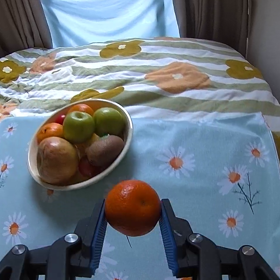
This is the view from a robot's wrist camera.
Operator: Width of the round bright-orange mandarin @ x=132, y=208 please. Answer in centimeters. Just the number.
Robot: 3.4
Operator: So how far away from us is the round bright-orange mandarin @ x=132, y=208 in this picture in centimeters? Just the number.
Robot: 10.1
